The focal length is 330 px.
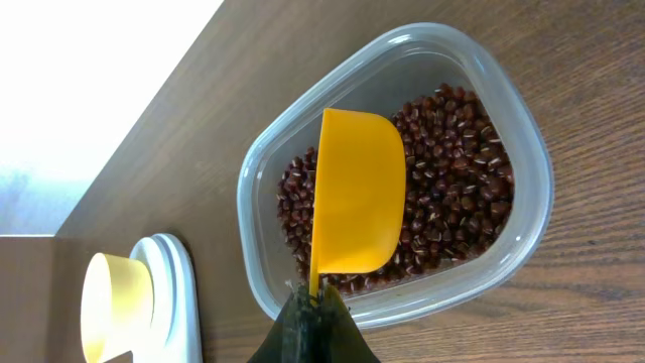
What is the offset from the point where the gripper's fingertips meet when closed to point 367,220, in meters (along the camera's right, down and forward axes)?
(0.015, -0.023, 0.006)

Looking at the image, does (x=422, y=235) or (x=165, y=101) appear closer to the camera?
(x=422, y=235)

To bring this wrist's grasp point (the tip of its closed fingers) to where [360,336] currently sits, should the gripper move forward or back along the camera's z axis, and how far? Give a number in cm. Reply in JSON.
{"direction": "back", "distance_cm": 3.1}

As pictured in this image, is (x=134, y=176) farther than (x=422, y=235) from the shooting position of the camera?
Yes

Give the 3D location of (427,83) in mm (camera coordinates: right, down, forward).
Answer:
(54, -49, 162)

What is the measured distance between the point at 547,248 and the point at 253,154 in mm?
168

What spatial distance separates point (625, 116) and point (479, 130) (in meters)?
0.062

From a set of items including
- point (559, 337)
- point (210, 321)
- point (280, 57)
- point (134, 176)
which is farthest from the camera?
point (134, 176)

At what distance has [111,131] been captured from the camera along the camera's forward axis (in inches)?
24.45

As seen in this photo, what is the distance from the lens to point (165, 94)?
0.529 m

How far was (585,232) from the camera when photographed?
15.0cm

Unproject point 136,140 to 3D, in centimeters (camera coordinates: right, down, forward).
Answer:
(-33.5, -7.4, 59.6)

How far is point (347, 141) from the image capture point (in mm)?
105

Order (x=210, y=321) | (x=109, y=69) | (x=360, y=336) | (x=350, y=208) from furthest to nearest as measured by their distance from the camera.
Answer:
(x=109, y=69)
(x=210, y=321)
(x=350, y=208)
(x=360, y=336)

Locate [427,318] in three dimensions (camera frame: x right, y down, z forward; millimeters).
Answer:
(64, 82, 194)

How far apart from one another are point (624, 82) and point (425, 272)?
0.410 feet

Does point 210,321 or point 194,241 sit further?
point 194,241

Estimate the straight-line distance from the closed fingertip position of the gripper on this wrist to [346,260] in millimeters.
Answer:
15

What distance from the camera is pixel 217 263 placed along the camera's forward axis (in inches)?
14.07

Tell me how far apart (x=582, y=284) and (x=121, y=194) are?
0.681m

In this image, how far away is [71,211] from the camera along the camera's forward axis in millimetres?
884

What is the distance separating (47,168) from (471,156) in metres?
0.838

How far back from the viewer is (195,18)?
0.444 m

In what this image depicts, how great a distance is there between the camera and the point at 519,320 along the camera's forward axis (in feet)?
0.533

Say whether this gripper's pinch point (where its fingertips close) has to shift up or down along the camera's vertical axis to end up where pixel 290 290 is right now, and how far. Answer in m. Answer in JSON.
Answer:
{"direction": "down", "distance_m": 0.030}

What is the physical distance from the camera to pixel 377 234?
0.336 ft

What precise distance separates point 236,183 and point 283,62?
135mm
